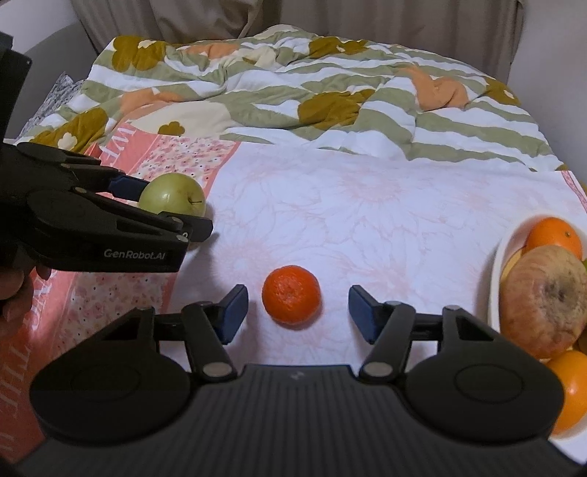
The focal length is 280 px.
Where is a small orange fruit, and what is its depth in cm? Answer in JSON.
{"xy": [290, 295], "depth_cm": 15.5}
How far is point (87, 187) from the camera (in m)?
0.151
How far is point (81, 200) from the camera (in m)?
0.103
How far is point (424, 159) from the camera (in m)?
0.524
